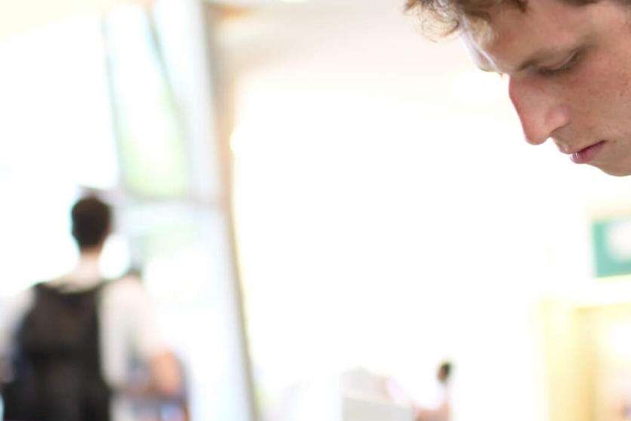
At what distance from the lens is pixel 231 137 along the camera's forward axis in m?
7.60

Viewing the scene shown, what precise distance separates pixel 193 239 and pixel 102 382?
3.33 metres

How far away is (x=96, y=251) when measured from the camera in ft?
14.1

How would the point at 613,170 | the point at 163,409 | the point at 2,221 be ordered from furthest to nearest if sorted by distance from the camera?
1. the point at 2,221
2. the point at 163,409
3. the point at 613,170

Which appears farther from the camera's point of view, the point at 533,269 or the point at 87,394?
the point at 533,269

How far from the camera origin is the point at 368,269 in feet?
32.0

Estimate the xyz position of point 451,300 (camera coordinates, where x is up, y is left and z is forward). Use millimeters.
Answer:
(-870, -1305, 11266)

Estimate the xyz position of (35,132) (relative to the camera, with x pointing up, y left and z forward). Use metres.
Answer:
(0.43, 1.54, 6.77)

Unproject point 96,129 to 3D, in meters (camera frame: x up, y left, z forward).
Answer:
(0.47, 1.28, 7.13)

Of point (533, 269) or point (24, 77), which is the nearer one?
point (24, 77)

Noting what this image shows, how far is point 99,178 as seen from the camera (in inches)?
279

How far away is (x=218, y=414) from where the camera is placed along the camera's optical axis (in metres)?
7.34

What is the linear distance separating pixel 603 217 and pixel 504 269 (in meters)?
1.10

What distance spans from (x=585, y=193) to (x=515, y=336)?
1.79m

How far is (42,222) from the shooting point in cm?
669

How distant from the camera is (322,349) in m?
8.84

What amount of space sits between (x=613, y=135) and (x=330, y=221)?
322 inches

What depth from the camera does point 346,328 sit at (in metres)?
9.30

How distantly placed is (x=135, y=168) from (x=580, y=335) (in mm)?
6107

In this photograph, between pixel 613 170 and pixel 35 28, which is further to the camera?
pixel 35 28

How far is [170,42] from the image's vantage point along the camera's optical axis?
7368 millimetres

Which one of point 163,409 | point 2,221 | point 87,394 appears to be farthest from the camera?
point 2,221

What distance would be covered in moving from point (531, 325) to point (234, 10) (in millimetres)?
5699
